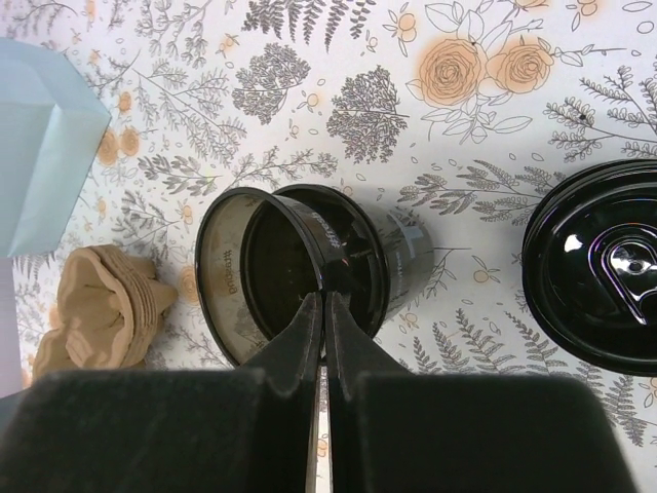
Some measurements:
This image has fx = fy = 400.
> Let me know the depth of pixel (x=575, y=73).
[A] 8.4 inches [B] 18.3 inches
A
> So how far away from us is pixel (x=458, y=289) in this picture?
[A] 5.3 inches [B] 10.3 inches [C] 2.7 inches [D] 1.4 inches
B
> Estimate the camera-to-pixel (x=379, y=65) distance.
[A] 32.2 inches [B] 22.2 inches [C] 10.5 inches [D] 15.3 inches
C
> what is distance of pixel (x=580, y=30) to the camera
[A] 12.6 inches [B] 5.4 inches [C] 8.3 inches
C
